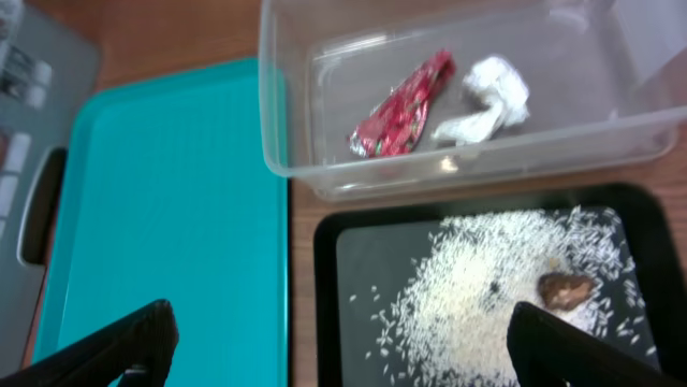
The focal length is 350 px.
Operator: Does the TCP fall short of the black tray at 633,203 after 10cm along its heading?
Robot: yes
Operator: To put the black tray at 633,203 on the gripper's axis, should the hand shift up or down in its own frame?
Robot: down
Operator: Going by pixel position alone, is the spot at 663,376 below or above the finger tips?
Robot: below
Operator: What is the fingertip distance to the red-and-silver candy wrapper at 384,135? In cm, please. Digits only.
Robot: 25.9
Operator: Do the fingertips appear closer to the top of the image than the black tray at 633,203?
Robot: no
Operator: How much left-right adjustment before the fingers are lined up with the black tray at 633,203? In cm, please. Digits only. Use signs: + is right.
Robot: 23.2
